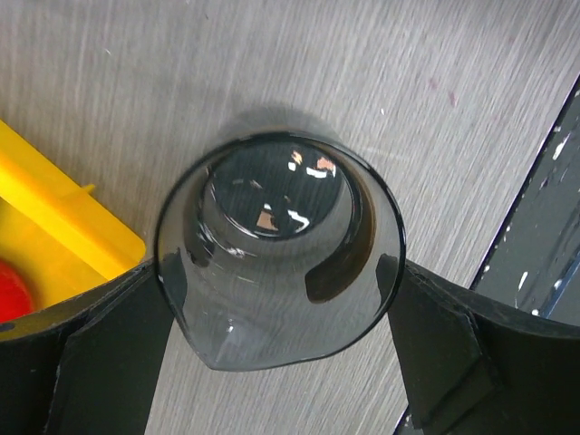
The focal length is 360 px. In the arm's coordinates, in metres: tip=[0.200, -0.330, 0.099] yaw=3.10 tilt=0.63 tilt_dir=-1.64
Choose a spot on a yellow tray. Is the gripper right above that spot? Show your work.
Yellow tray: at (67, 245)
Spot straight below the gripper: (280, 217)
Error right in the picture: about -0.101 m
Error up in the picture: about 0.002 m
Picture right, in the arm's axes = (cos(yaw), sin(yaw)) = (cos(3.10), sin(3.10)) = (-0.999, 0.042)
Picture up, in the arm's axes = (-sin(yaw), cos(yaw)) = (-0.042, -0.999)
Move = error right * picture right + error up * picture up = -0.101 * (-0.999, 0.042) + 0.002 * (-0.042, -0.999) = (0.101, -0.006) m
New position = tip + move = (0.200, -0.330) + (0.101, -0.006) = (0.301, -0.336) m
Distance to move = sqrt(0.101^2 + (-0.006)^2) = 0.101 m
Lined up (within 0.02 m)? 0.101 >= 0.02, so no
